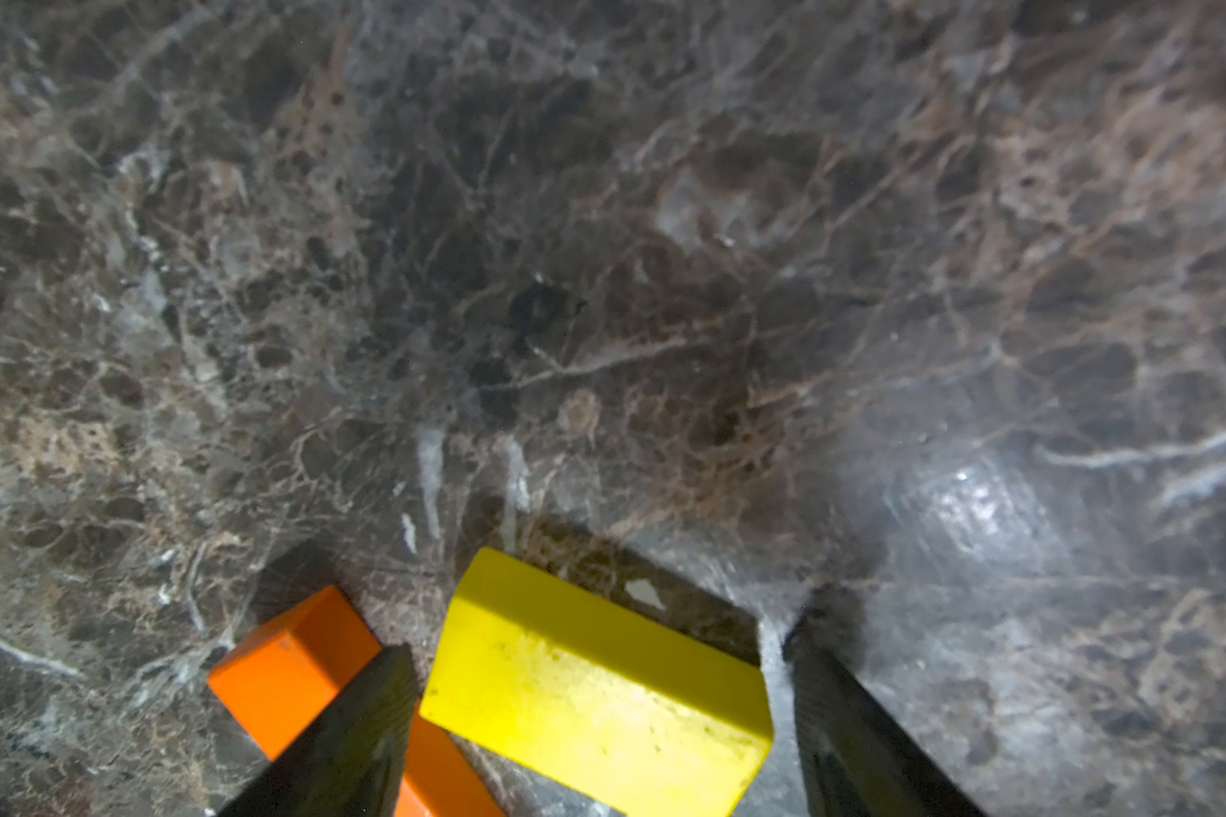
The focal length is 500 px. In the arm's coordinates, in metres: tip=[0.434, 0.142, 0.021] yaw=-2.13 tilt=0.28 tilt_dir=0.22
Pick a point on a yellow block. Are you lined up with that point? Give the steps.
Yellow block: at (627, 710)
Spot straight below the gripper: (600, 669)
Offset right in the picture ≈ 0.006 m
Offset up in the picture ≈ -0.001 m
Picture right, in the arm's axes = (cos(yaw), sin(yaw)) = (cos(-2.13), sin(-2.13)) = (-0.531, -0.848)
Picture up, in the arm's axes = (-sin(yaw), cos(yaw)) = (0.848, -0.531)
Move = offset right · picture right + offset up · picture up = 0.006 · (-0.531, -0.848) + (-0.001) · (0.848, -0.531) = (-0.004, -0.005) m
New position = tip + move = (0.434, 0.142) + (-0.004, -0.005) = (0.430, 0.137) m
Length of the move = √((-0.004)² + (-0.005)²) = 0.006 m
Lined up (within 0.02 m)? 0.006 < 0.02, so yes
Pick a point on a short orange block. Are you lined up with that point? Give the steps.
Short orange block: at (281, 676)
Spot straight below the gripper: (600, 669)
Offset right in the picture ≈ -0.064 m
Offset up in the picture ≈ -0.007 m
Picture right, in the arm's axes = (cos(yaw), sin(yaw)) = (cos(-2.13), sin(-2.13)) = (-0.531, -0.848)
Picture up, in the arm's axes = (-sin(yaw), cos(yaw)) = (0.848, -0.531)
Move = offset right · picture right + offset up · picture up = -0.064 · (-0.531, -0.848) + (-0.007) · (0.848, -0.531) = (0.028, 0.058) m
New position = tip + move = (0.434, 0.142) + (0.028, 0.058) = (0.462, 0.200) m
Length of the move = √(0.028² + 0.058²) = 0.064 m
Lined up (within 0.02 m)? 0.064 ≥ 0.02, so no
